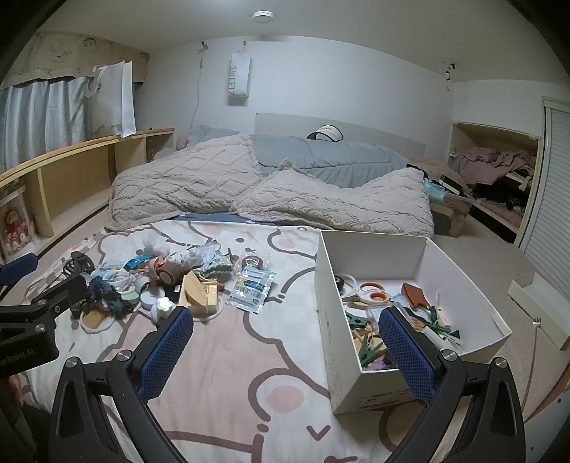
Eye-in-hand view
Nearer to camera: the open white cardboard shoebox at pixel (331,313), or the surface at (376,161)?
Pretty sure it's the open white cardboard shoebox at pixel (331,313).
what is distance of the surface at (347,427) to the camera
About 195 mm from the camera.
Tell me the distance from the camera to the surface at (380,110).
1111 mm or so.
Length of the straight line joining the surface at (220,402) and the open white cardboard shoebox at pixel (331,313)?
190 mm or so.
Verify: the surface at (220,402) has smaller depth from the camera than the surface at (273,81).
yes
